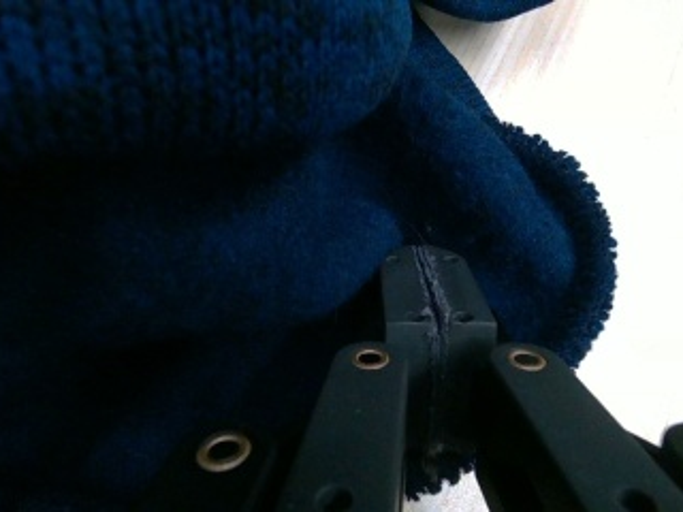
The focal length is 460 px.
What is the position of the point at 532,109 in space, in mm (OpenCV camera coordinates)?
(59, -45, 137)

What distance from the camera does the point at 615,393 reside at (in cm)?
11.8

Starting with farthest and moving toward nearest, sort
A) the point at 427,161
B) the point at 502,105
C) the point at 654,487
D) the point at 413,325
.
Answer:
the point at 502,105 > the point at 427,161 > the point at 413,325 > the point at 654,487

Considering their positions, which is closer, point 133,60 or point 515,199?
point 133,60

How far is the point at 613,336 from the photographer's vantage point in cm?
12.2

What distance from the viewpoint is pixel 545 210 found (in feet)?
0.33

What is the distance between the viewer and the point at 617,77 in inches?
5.75

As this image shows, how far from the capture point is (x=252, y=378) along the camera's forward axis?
91 mm

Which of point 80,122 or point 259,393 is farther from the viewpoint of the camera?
point 259,393

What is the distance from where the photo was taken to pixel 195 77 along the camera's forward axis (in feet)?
0.20

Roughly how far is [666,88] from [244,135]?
0.487 feet

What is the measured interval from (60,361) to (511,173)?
9.5 centimetres

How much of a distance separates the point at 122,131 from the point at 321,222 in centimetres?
4.1

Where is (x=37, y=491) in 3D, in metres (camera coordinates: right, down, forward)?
(-0.052, 0.040, 0.083)

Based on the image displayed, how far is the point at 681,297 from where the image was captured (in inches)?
5.05

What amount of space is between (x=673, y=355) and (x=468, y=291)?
0.272 feet

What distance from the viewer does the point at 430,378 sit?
78mm
